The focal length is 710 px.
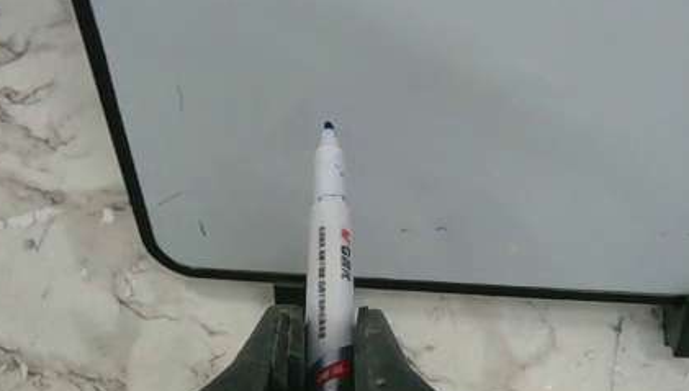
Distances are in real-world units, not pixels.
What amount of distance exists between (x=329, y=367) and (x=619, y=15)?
154 mm

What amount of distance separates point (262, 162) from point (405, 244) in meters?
0.062

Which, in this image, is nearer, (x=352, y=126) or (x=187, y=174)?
(x=352, y=126)

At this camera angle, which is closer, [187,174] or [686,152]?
[686,152]

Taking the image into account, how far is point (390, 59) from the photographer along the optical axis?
8.90 inches

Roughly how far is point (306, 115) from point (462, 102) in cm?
5.2

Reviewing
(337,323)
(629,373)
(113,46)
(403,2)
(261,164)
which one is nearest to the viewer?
(337,323)

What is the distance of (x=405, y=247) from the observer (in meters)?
0.272

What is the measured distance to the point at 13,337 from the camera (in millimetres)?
316

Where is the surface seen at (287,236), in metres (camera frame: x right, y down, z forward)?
(-0.022, 0.016, 0.277)

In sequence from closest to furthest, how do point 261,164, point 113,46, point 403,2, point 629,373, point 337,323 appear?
point 337,323
point 403,2
point 113,46
point 261,164
point 629,373

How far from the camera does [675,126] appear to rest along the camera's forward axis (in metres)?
0.226

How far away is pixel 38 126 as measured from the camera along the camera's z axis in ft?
1.138

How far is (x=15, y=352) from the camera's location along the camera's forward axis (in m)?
0.314

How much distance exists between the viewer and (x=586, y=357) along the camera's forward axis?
0.294 metres

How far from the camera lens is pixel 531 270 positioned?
27.1 centimetres

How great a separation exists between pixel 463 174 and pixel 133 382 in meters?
0.170

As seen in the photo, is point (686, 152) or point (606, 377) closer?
point (686, 152)

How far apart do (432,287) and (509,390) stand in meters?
0.057

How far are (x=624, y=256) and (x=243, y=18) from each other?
0.160 metres

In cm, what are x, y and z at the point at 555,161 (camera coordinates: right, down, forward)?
(7.1, -1.1, 23.9)

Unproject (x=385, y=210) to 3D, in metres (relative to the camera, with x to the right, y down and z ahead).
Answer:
(0.015, 0.006, 0.263)

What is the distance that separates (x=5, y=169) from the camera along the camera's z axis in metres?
0.341
